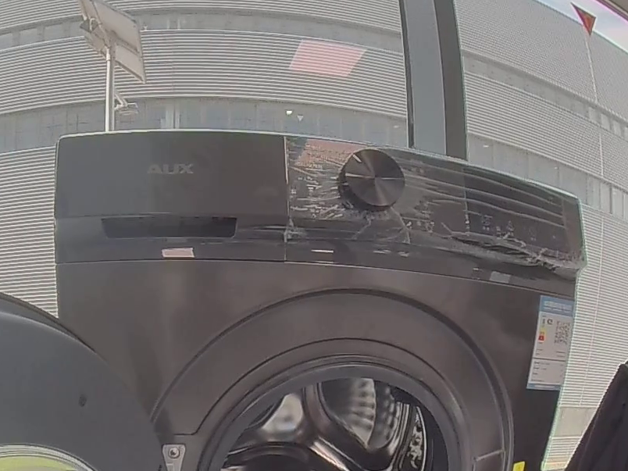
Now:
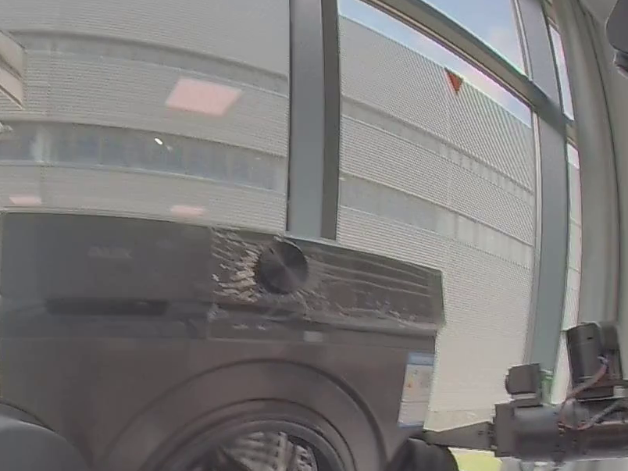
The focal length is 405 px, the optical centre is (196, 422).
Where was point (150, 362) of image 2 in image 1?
[218, 286]
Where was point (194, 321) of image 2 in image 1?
[269, 241]
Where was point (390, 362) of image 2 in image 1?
[517, 305]
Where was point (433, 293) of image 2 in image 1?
[568, 224]
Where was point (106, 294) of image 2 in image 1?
[166, 211]
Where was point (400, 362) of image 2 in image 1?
[529, 307]
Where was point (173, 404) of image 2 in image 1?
[246, 337]
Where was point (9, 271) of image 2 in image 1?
[68, 194]
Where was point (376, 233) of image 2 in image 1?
hidden
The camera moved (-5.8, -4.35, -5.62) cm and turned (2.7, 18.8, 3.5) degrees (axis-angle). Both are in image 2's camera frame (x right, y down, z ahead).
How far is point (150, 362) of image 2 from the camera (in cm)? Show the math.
Match in image 1: (218, 286)
Lens distortion: small
With the camera's turn undone = (218, 286) rotated by (-2.7, -18.8, -3.5) degrees = (75, 305)
Shift in x = 75 - 150 = -75 px
Pixels from centre = 75 - 196 = -121 px
Depth = (focal length * move right - pixels from centre * move ahead) / shift = (405 * (-5.8) - (-121) * (-5.62)) / (-75) = (-2349 - 680.02) / (-75) = -3029.02 / (-75) = 40.4 cm
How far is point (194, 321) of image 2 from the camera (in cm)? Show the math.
Match in image 1: (269, 241)
Lens distortion: too large to triangulate
Depth ~ 40.9 cm
